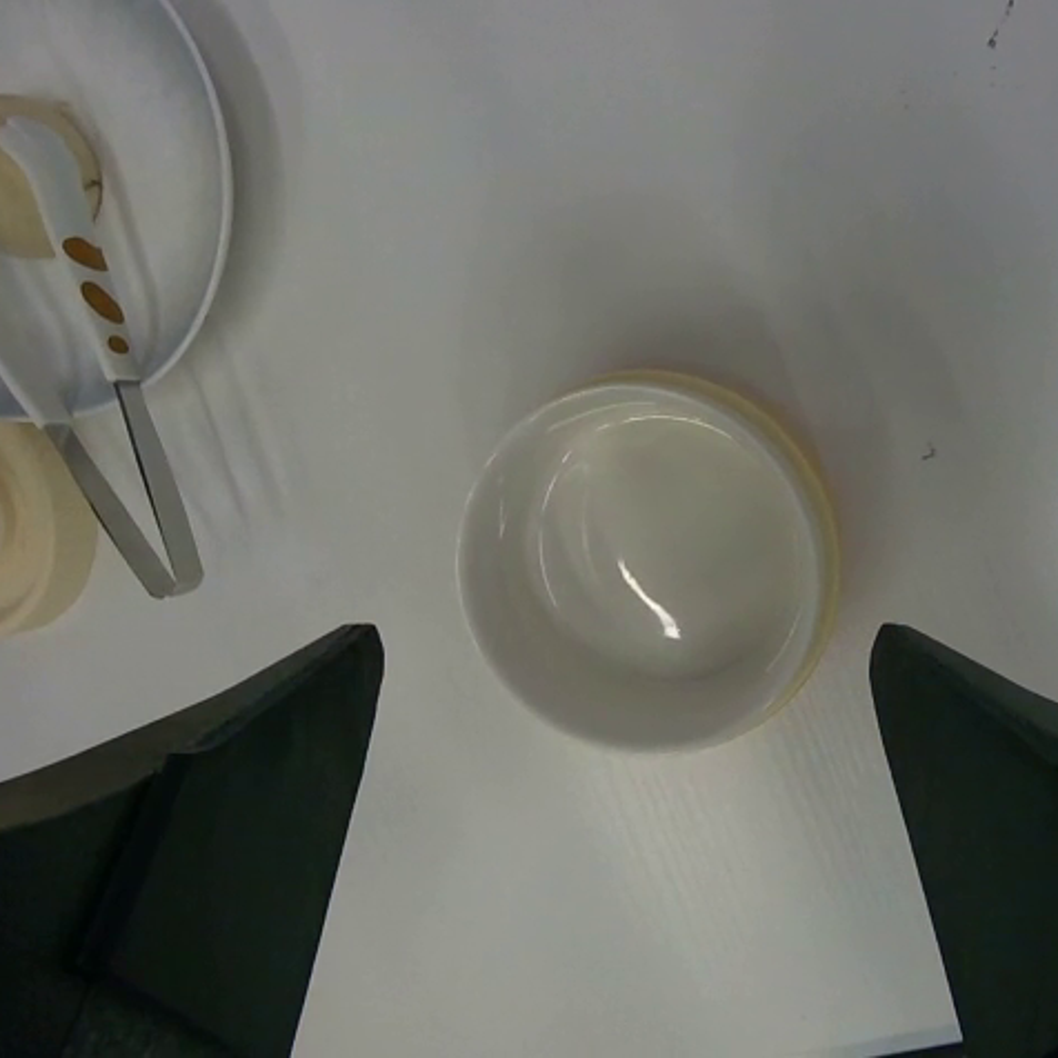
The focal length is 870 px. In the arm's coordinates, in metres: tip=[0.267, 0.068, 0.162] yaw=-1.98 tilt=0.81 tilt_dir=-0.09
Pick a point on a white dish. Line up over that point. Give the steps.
White dish: pixel (647, 552)
Spot straight below the gripper: (770, 541)
Offset right in the image ≈ -0.043 m
Offset up in the image ≈ -0.006 m
Image right, in the arm's axes = (cos(yaw), sin(yaw)) = (cos(-1.98), sin(-1.98)) = (-0.398, -0.917)
Image up, in the arm's axes = (-sin(yaw), cos(yaw)) = (0.917, -0.398)
Move = offset right × image right + offset up × image up = -0.043 × (-0.398, -0.917) + (-0.006) × (0.917, -0.398) = (0.012, 0.042) m
Goal = tip + move = (0.267, 0.068) + (0.012, 0.042) = (0.279, 0.110) m
Distance to move = √(0.012² + 0.042²) = 0.044 m
Lined up already (within 0.02 m)? 0.044 ≥ 0.02, so no
